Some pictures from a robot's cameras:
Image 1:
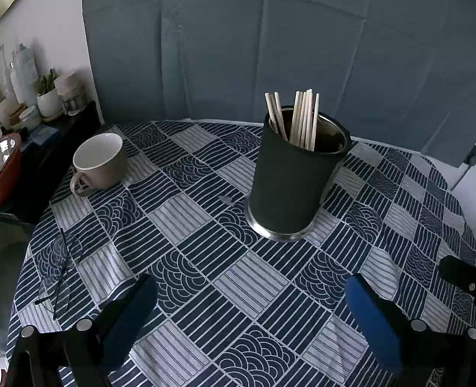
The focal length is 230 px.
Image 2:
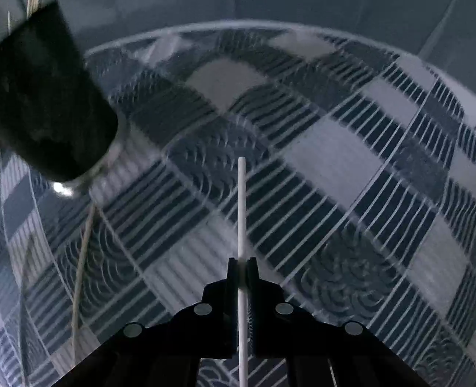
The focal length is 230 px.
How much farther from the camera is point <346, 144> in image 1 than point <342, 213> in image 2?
85 mm
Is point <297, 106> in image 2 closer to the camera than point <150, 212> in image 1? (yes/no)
yes
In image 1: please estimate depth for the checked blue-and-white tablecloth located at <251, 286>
292 mm
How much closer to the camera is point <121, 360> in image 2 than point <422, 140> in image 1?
482 mm
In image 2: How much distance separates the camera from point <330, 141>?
195 mm
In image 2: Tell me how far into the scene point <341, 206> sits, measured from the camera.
168 mm
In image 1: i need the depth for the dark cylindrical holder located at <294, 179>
260 mm
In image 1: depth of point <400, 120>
495 mm
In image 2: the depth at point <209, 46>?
273 mm
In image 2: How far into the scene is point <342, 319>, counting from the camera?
132 mm
